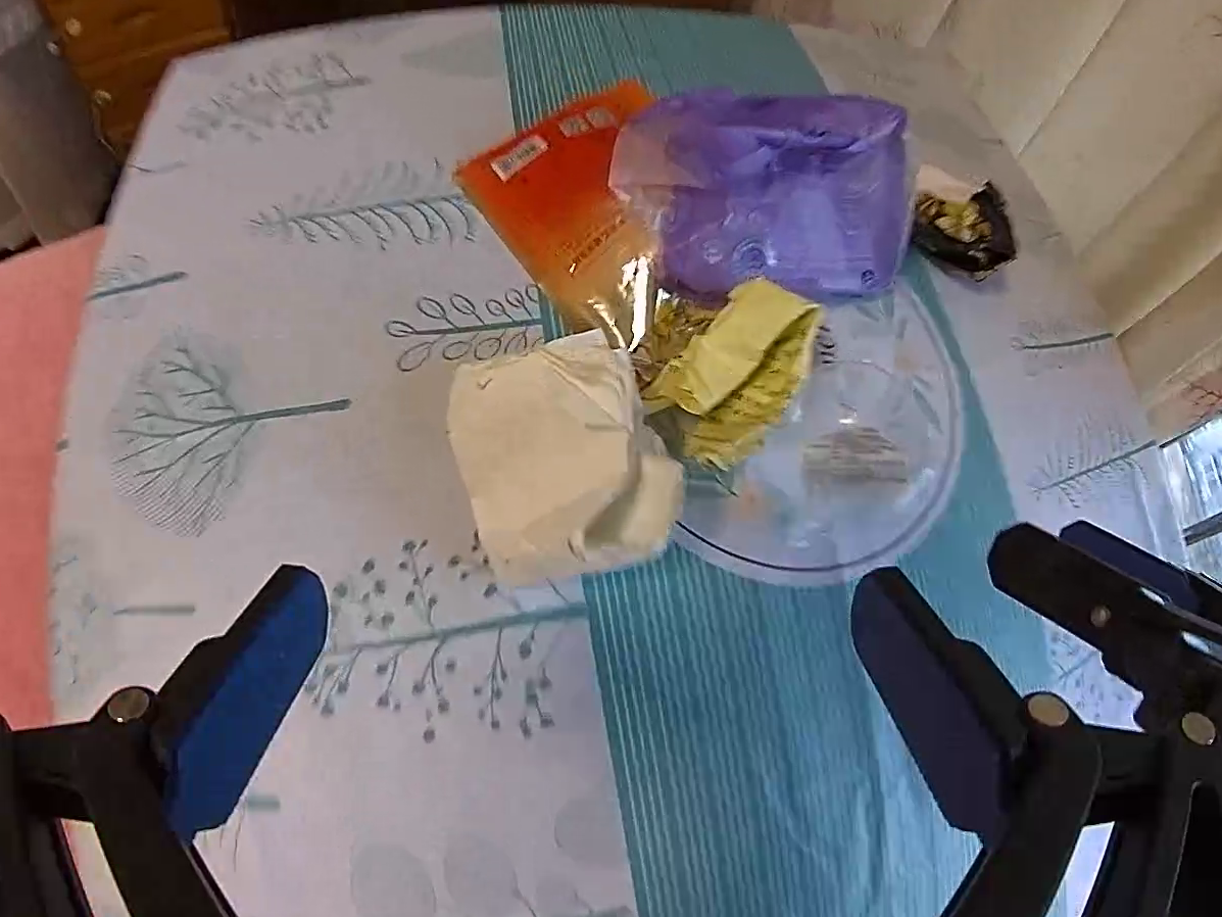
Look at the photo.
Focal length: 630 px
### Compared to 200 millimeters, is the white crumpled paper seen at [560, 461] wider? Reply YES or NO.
NO

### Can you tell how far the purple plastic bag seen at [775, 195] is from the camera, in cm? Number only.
26.1

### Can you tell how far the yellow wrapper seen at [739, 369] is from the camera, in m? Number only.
0.244

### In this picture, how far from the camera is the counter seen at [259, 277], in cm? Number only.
27.9

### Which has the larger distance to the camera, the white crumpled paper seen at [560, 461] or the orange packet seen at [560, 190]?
orange packet

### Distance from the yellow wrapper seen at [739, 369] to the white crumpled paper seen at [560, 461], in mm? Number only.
87

